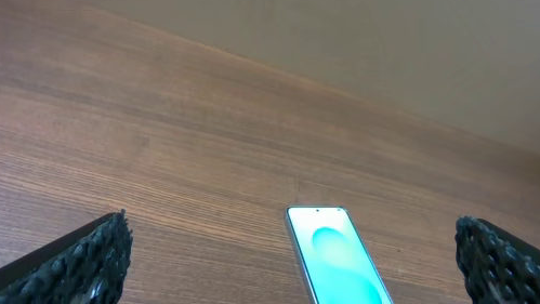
Q: How much left-right adjustment before the fingers are lined up with the phone?
A. left: 35 mm B. right: 35 mm
A: B
Q: Estimate how much forward motion is left before the fingertips draw level with the phone.
A. 75 mm B. 133 mm
A: B
Q: up or down, end-effector frame, gripper line to the phone, how far
A. up: 184 mm B. down: 184 mm
A: B
